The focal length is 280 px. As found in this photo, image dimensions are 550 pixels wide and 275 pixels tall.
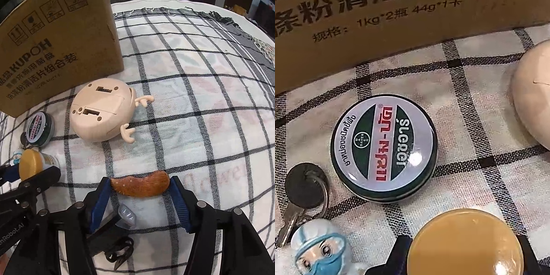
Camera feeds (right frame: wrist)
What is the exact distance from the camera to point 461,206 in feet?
0.426

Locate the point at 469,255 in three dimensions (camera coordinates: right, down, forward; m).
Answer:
(0.018, 0.038, 0.084)

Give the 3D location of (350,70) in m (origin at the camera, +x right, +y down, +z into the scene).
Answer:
(-0.035, -0.038, 0.155)

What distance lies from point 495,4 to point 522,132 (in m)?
0.071

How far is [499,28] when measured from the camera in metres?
0.159

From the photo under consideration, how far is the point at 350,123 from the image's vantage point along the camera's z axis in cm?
12.5

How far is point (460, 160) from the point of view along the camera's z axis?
13.7cm

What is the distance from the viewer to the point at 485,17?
144 mm

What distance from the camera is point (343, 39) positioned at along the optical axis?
0.418ft

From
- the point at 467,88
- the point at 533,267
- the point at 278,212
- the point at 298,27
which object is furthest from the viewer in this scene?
the point at 467,88

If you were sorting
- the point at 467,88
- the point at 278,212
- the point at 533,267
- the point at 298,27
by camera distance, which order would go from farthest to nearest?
1. the point at 467,88
2. the point at 278,212
3. the point at 298,27
4. the point at 533,267

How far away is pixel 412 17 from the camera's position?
130 millimetres

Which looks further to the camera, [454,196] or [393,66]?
[393,66]

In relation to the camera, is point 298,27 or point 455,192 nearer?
point 298,27

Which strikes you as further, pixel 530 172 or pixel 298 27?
pixel 530 172

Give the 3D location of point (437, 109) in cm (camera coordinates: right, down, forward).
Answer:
(1.3, -1.5, 14.7)

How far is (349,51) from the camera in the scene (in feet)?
0.457

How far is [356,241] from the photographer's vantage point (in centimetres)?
12.5

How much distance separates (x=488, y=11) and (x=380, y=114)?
8.1cm

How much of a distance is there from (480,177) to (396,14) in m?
0.088

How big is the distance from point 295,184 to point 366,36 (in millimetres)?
78

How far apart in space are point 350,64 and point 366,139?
0.053m

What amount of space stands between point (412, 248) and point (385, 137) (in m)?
0.051
